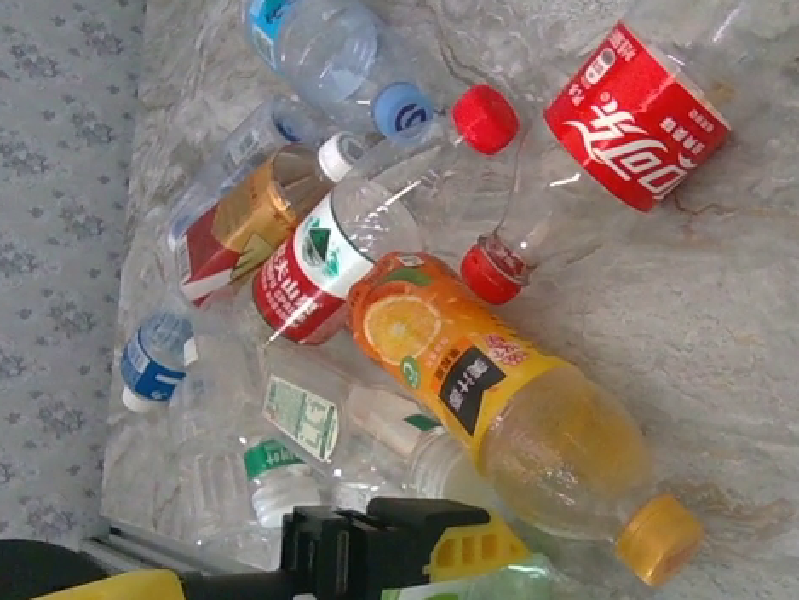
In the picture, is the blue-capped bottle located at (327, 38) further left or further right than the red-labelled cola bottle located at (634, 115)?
left
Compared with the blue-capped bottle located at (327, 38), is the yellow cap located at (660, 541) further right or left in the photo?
right
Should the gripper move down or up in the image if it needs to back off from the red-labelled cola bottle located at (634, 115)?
down
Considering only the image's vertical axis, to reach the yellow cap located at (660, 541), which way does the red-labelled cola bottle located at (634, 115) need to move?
down
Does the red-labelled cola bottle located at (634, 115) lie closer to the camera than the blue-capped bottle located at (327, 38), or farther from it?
closer
